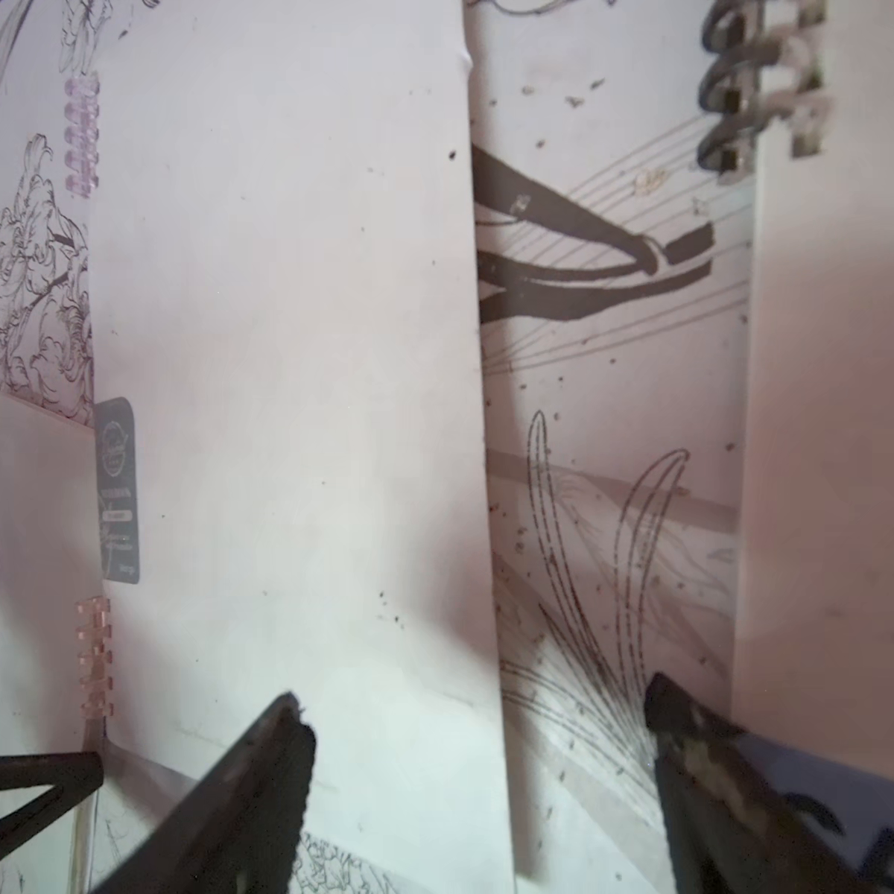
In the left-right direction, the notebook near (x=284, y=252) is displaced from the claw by two inches to the left.
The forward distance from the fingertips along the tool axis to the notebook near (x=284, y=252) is three inches.
